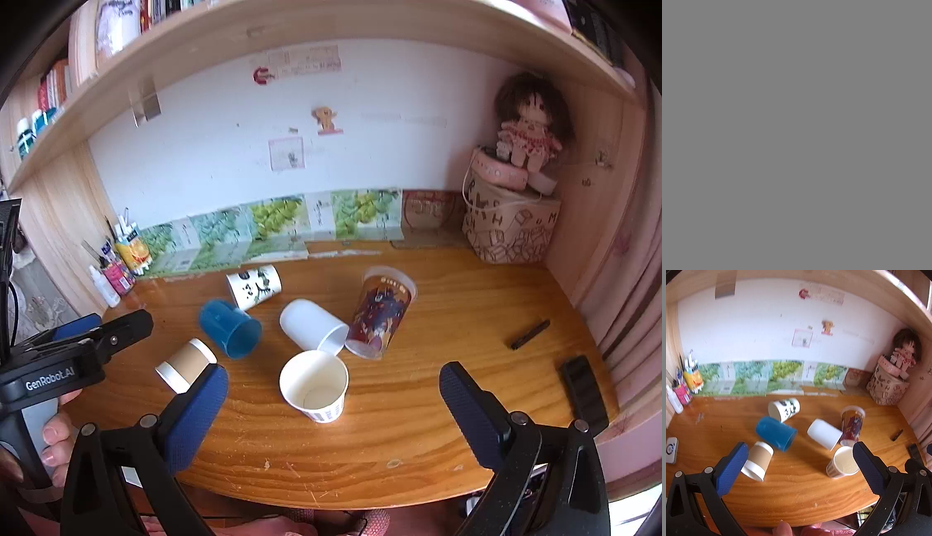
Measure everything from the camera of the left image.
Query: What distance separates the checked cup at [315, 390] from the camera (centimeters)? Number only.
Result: 30.3
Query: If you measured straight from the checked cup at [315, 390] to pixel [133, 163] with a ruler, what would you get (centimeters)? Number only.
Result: 65.8
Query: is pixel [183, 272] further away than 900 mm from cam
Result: No
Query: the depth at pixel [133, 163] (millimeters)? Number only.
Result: 421
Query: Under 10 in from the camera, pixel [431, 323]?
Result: No
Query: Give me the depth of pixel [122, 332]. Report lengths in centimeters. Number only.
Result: 10.3
